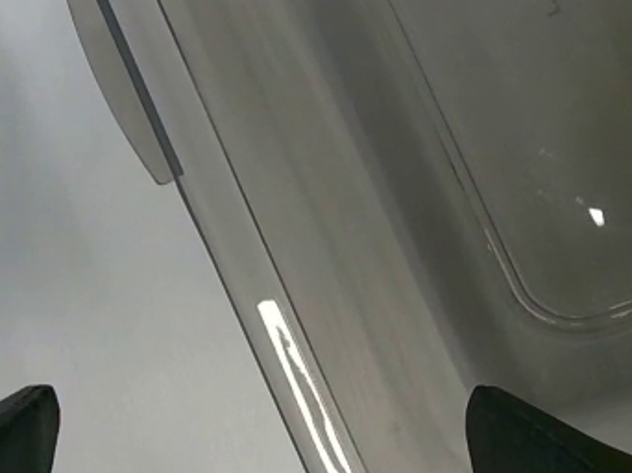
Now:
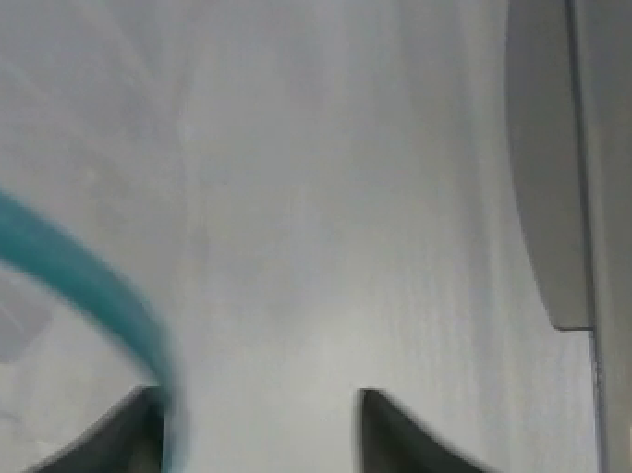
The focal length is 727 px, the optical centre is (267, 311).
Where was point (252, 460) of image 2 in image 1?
[122, 463]
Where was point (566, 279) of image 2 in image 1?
[151, 149]
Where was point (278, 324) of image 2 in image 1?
[108, 330]
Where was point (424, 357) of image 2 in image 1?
[214, 318]
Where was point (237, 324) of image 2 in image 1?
[81, 342]
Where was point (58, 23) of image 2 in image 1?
out of view
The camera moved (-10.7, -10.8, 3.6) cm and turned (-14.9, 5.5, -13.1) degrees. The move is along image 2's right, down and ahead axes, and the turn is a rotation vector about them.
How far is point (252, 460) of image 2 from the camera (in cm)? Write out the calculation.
Match in image 1: (122, 463)
Lens distortion: small
Without the rotation = (122, 463) rotated by (14.9, -5.5, 13.1) degrees = (41, 229)
Shift in y = 229 - 460 = -231 px
Pixels from centre = 229 - 311 = -82 px
Depth = (focal length * move down - pixels from centre * move ahead) / shift = (727 * (-10.8) - (-82) * 3.6) / (-231) = (-7851.6 - (-295.2)) / (-231) = -7556.4 / (-231) = 32.7 cm
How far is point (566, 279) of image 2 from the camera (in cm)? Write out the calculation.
Match in image 1: (151, 149)
Lens distortion: small
Without the rotation = (151, 149) rotated by (14.9, -5.5, 13.1) degrees = (131, -105)
Shift in x = 131 - 566 = -435 px
Pixels from centre = 131 - 267 = -136 px
Depth = (focal length * move right - pixels from centre * move ahead) / shift = (727 * (-10.7) - (-136) * 3.6) / (-435) = (-7778.9 - (-489.6)) / (-435) = -7289.3 / (-435) = 16.8 cm
